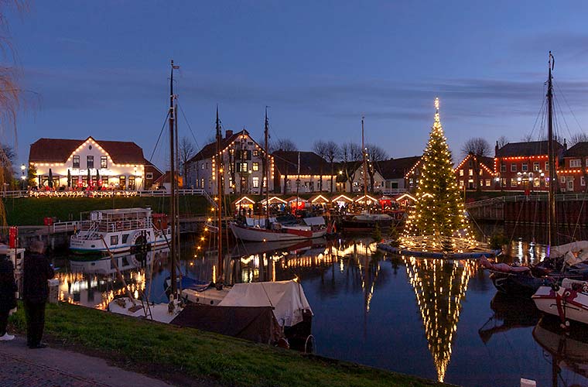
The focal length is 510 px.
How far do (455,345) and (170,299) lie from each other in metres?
9.43

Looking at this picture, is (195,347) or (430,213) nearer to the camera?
(195,347)

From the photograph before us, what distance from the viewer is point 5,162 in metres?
12.1

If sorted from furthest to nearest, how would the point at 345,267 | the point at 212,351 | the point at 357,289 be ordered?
the point at 345,267, the point at 357,289, the point at 212,351

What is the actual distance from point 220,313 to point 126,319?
8.24ft

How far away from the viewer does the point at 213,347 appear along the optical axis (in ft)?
34.4

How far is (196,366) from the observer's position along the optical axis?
8.55 meters

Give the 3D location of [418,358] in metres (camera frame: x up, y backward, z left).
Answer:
(-4.77, -14.73, -3.61)

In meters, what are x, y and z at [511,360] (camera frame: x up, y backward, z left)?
(-4.72, -14.45, -6.17)

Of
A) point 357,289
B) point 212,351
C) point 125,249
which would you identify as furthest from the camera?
point 125,249

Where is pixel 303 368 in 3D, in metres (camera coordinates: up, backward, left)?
(-3.32, -9.66, -0.18)

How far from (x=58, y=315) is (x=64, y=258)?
87.5 ft

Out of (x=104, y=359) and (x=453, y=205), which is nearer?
(x=104, y=359)

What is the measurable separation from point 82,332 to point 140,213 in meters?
34.3

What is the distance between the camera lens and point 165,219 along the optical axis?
48219 millimetres

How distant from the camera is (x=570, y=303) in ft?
55.4

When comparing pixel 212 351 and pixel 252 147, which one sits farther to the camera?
pixel 252 147

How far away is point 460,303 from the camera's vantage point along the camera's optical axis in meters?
21.4

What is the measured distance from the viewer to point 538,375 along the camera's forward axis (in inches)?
520

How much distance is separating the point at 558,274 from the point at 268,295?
1324 cm

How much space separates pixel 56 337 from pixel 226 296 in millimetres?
7491

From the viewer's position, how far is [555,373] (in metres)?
13.3

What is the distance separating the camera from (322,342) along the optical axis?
1634 cm
